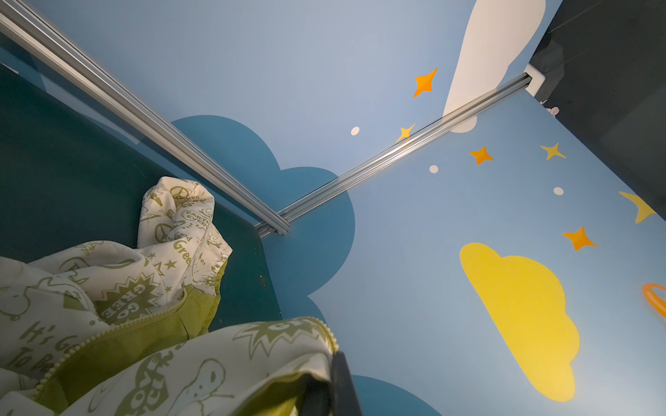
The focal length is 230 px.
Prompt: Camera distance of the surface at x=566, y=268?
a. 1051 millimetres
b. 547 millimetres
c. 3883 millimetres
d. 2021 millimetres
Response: b

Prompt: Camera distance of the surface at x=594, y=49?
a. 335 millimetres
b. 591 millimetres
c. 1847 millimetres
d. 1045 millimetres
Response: c

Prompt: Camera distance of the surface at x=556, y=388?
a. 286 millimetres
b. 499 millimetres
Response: b

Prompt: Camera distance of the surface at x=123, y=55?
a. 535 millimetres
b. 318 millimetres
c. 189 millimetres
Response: b

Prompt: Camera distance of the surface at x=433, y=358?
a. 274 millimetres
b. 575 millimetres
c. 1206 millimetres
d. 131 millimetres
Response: b

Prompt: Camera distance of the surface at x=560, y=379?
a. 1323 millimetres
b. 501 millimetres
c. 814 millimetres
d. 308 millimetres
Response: b

